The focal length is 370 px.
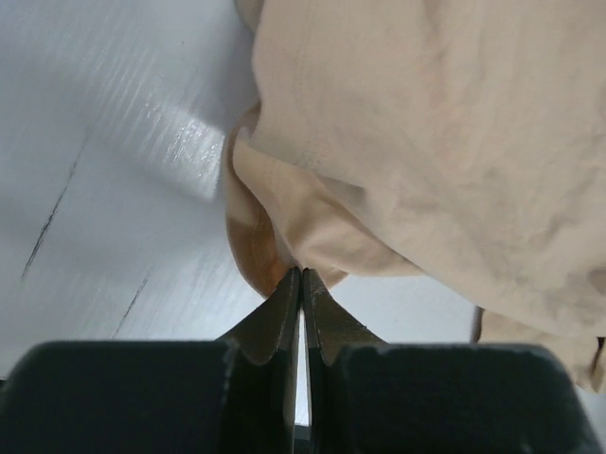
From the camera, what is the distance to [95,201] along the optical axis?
0.14 metres

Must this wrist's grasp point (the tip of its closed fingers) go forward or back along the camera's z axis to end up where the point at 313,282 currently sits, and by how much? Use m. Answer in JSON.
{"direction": "back", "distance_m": 0.027}

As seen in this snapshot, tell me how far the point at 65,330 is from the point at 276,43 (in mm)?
139

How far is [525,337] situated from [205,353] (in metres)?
0.32

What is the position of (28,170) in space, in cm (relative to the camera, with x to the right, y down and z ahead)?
(-9.4, -2.0, 12.6)

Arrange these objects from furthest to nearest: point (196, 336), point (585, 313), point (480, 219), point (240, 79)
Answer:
point (585, 313) → point (480, 219) → point (196, 336) → point (240, 79)

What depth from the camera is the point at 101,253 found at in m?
0.14

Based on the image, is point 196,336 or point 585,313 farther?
point 585,313

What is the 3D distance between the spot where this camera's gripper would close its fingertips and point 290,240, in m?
0.02

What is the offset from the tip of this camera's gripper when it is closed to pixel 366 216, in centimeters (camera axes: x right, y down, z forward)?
(2.8, -2.3, 0.3)

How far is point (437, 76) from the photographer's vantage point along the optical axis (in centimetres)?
18.0

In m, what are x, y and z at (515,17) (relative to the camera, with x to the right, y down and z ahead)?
(0.111, -0.110, 0.189)

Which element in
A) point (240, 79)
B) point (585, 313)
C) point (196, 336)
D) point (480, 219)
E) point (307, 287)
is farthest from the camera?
point (585, 313)

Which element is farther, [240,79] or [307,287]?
[240,79]

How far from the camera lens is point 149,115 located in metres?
0.14

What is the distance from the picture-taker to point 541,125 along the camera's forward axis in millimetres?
223

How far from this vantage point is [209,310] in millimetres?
171

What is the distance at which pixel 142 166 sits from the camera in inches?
5.50

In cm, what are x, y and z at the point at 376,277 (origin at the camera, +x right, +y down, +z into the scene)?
(4.2, 2.7, 20.7)

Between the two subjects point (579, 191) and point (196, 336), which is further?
point (579, 191)

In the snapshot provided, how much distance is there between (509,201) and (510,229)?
0.062 ft

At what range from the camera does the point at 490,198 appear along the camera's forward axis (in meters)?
0.22

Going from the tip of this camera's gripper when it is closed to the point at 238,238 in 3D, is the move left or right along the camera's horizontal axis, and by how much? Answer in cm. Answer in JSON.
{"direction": "left", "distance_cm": 2.6}

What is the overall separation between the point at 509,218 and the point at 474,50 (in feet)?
0.35

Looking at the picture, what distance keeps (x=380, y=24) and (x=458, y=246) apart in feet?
0.35

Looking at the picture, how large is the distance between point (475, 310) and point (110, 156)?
23.9 cm

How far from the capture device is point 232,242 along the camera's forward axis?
15.9 cm
